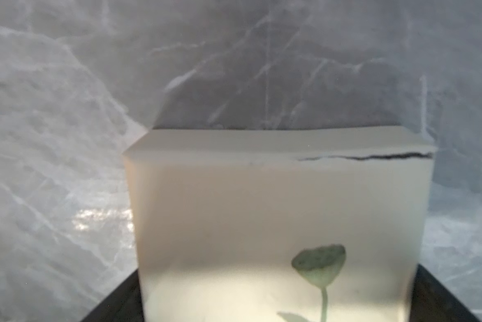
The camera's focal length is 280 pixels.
Q: fingertip offset to the lid seen at 279,207 in gripper frame? Use m.
About 0.001 meters left, 0.031 meters up and 0.001 meters back.
